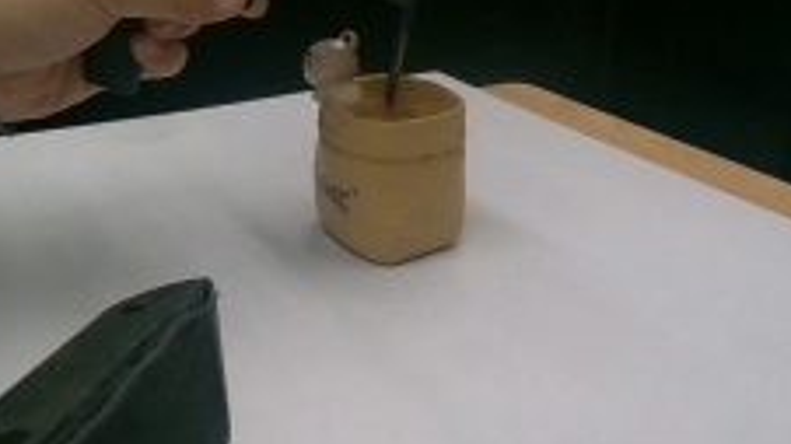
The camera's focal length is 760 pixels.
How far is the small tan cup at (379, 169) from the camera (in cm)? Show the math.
Actual span ≈ 7.5 cm
Opposite edges: (316, 169), (463, 169)
Apparent span = 463 − 316 = 147 px
Depth = focal length × actual span / apparent span = 760 × 7.5 / 147 = 38.8 cm
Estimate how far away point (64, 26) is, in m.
0.293
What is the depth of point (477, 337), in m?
0.335
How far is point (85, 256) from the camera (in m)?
0.378
